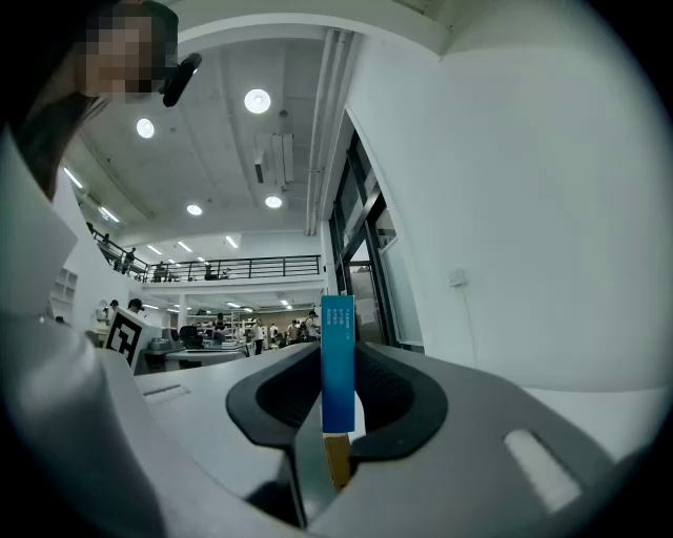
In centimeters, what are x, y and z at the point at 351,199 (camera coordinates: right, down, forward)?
(36.6, -160.8, 365.3)

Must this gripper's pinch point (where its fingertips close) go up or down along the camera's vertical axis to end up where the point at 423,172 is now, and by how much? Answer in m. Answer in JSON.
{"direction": "up", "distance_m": 0.659}

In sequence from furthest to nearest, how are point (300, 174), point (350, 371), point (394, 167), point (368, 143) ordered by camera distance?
point (300, 174) → point (368, 143) → point (394, 167) → point (350, 371)

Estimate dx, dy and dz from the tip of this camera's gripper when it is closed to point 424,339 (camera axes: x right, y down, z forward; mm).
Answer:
(607, 461, 834)

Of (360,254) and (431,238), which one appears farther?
(360,254)

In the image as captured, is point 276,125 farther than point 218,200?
No

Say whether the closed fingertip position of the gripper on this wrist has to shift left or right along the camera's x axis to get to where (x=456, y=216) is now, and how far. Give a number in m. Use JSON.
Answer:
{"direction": "right", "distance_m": 0.631}

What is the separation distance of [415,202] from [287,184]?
4.750 m

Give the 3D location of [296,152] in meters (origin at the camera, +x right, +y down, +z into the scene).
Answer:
(-1.121, -3.102, 3.740)

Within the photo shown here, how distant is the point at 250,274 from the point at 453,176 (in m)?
5.574

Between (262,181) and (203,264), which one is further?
(203,264)

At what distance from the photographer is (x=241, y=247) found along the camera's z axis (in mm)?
5291

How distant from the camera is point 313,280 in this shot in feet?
17.929

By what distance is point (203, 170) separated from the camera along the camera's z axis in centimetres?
342.3

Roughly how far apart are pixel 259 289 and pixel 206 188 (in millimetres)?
3823

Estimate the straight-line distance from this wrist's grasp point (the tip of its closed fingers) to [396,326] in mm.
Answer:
2087

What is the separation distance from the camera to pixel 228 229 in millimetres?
4915

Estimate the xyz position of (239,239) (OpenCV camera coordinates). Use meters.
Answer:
(-3.677, -0.987, 5.360)

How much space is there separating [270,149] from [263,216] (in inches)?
103.34

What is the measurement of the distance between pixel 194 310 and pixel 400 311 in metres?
6.542

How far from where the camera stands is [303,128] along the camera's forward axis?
3.158 m

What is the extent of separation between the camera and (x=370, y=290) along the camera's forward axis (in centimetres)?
360.9

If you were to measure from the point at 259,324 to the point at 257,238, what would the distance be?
10.614 feet

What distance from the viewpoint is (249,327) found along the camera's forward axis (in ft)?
16.819

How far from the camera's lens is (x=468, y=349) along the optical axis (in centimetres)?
60.6

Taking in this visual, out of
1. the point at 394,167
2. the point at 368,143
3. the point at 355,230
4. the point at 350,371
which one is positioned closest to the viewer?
the point at 350,371

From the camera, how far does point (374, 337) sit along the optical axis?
3225 millimetres
